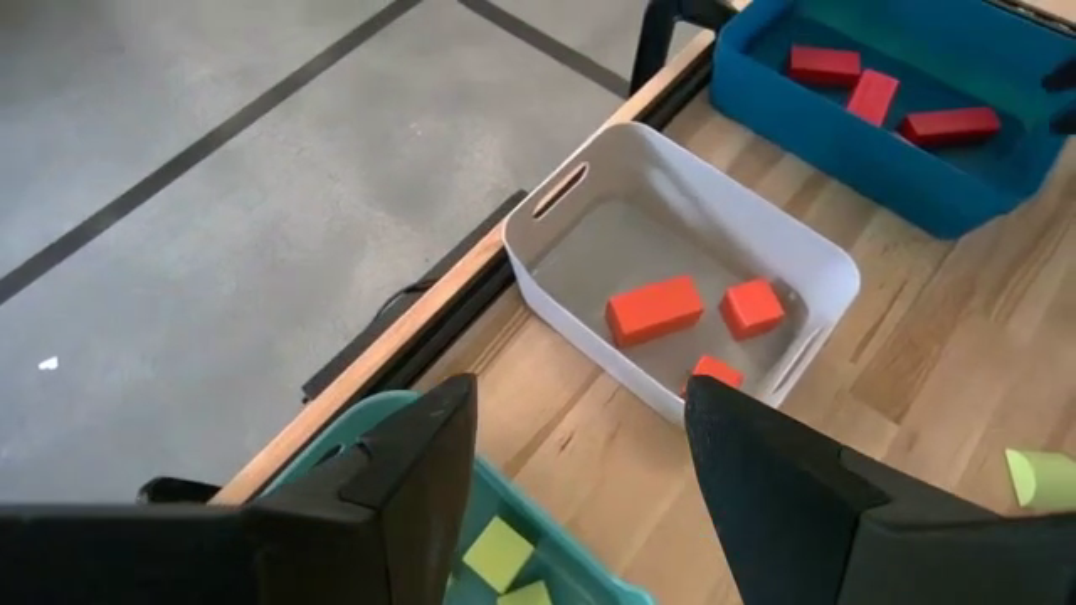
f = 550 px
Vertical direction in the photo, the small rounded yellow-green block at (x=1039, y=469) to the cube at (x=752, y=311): up.
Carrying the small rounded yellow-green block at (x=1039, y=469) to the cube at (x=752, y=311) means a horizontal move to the left in the frame.
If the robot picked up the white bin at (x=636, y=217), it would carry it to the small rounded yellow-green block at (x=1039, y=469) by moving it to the right in the frame.
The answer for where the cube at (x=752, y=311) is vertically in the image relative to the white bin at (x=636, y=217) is down.
